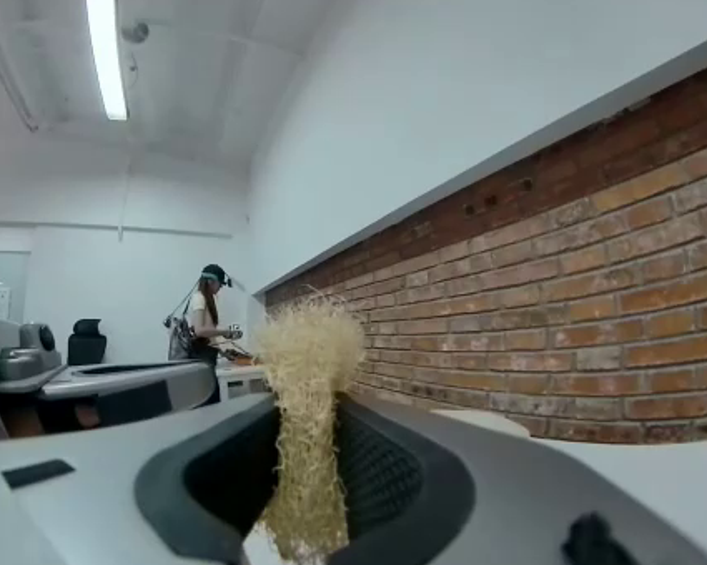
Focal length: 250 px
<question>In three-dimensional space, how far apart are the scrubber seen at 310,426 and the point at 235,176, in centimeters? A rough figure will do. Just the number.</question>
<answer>336</answer>
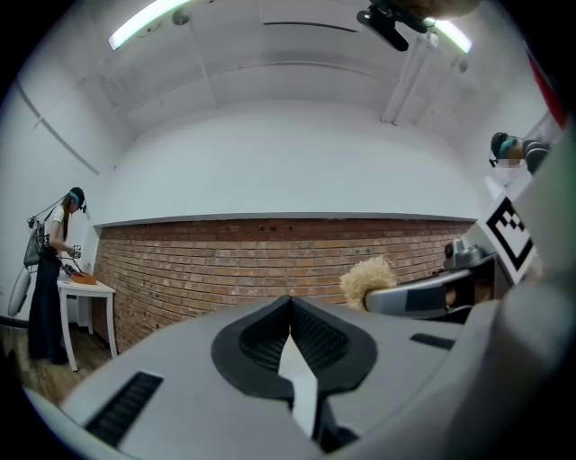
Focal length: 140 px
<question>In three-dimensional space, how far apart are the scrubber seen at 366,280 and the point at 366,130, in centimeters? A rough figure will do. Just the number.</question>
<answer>173</answer>
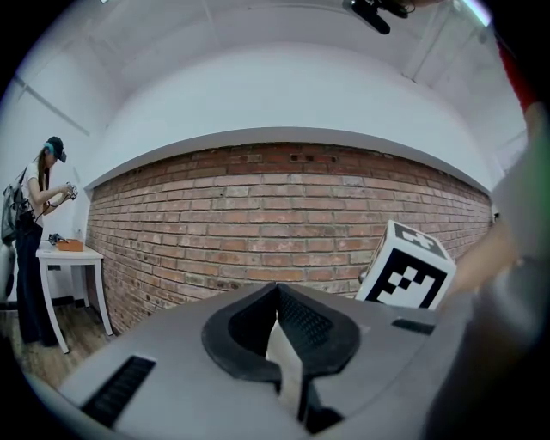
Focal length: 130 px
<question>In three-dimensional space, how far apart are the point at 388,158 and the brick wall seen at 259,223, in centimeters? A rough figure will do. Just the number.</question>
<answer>81</answer>
